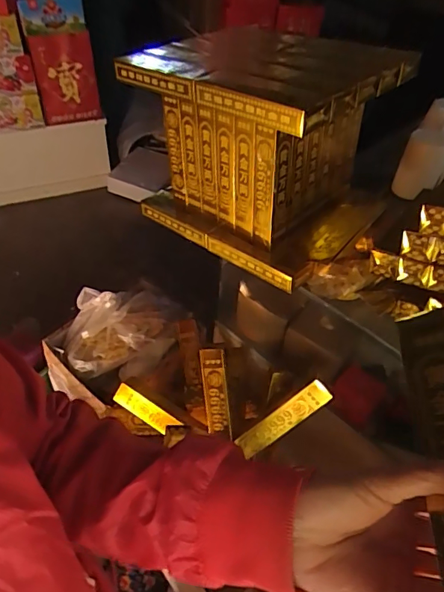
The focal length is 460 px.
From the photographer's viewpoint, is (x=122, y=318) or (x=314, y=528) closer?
(x=314, y=528)

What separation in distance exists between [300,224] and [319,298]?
0.14 meters

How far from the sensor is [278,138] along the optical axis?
0.65 m

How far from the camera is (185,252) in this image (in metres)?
2.11

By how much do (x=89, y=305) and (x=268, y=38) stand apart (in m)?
0.65

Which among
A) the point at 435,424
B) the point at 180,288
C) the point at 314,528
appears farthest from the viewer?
the point at 180,288

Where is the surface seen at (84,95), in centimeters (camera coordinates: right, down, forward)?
(-61.5, -89.5, 203.7)

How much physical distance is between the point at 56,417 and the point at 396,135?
3.871 ft

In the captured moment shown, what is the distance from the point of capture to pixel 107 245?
2271 mm

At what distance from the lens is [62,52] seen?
6.090 ft

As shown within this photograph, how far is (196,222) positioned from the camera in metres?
0.86

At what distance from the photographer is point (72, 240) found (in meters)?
2.32

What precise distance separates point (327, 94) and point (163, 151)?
205.9 centimetres

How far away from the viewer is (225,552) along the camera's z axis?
0.895ft

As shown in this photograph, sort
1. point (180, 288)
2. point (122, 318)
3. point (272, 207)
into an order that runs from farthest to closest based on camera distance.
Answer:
point (180, 288) → point (122, 318) → point (272, 207)

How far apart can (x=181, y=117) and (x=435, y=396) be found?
2.030 feet

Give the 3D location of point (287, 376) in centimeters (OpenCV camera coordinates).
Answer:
(12.5, 15.2, 86.3)

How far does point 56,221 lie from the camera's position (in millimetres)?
2355

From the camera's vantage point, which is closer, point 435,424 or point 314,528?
point 314,528

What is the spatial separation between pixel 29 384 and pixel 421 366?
0.959ft

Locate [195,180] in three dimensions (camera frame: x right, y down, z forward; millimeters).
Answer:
(-48, -211, 829)

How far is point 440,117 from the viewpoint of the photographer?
1.06m

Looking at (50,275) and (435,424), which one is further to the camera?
(50,275)
